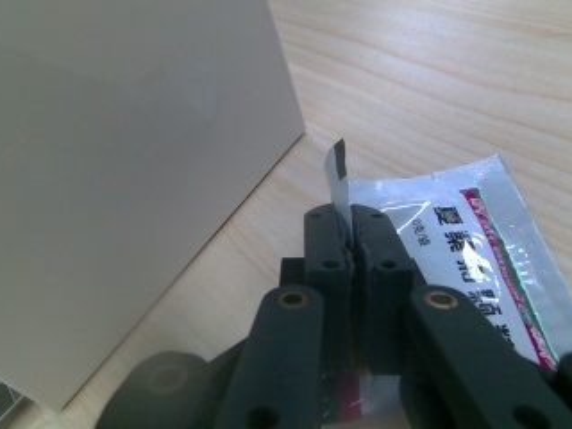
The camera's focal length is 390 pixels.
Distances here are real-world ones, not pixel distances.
The spot at pixel (102,326) and the spot at pixel (526,20) are 20.3 cm apart.
Of the silver sachet at (476,242) and the spot at pixel (379,47), the camera is farther from the spot at pixel (379,47).
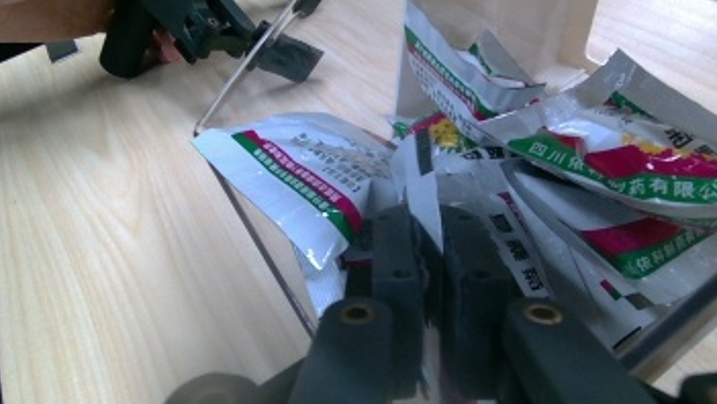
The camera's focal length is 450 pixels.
The spot at pixel (509,207) and the spot at pixel (476,290) are 6.9 cm apart.
Of the spot at pixel (99,74) and the spot at pixel (421,119), the camera is farther from the spot at pixel (99,74).
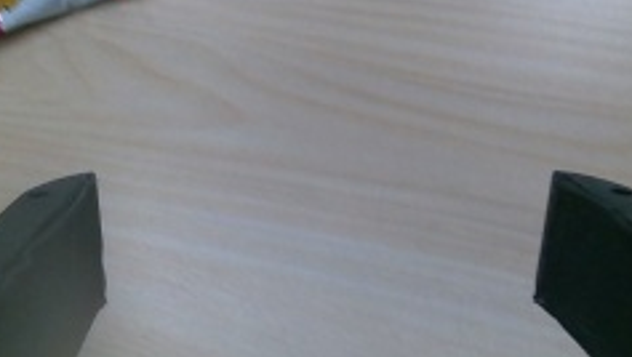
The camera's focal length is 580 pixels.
The spot at pixel (257,286) and the spot at pixel (238,57) are 8.7 cm apart.
Of the spot at pixel (238,57) and the spot at pixel (422,305), the camera is farther from the spot at pixel (238,57).
